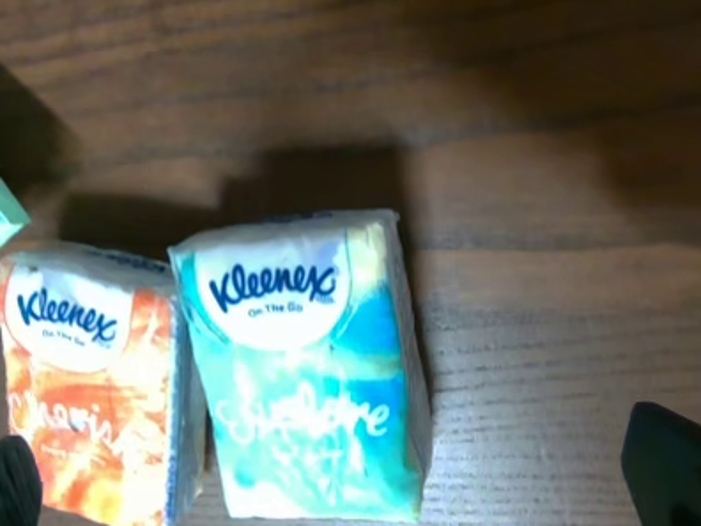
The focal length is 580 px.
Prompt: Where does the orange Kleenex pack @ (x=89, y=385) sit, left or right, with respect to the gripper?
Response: Hmm, left.

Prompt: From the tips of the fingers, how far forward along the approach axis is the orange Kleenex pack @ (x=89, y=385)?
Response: 1.8in forward.

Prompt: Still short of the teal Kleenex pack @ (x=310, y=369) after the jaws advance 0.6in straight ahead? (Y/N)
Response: Y.

